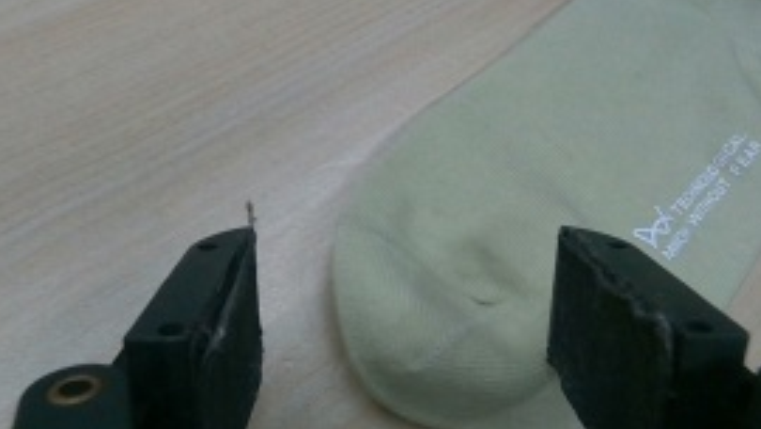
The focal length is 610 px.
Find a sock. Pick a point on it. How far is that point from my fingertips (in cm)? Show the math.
Where the fingertips would meet: pixel (413, 269), depth ≈ 11.4 cm
Sock: pixel (641, 122), depth ≈ 16.4 cm
Ahead = object depth - fingertip depth = 16.4 - 11.4 = 5.0 cm
Right of the fingertips ≈ 6.6 cm
Down from the fingertips ≈ -3.6 cm
Straight-line distance = √(ahead² + right² + down²) = √(5.0² + 6.6² + (-3.6)²) = 9.0 cm
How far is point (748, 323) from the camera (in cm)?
14.1
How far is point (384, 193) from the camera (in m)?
0.141
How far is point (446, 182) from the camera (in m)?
0.146
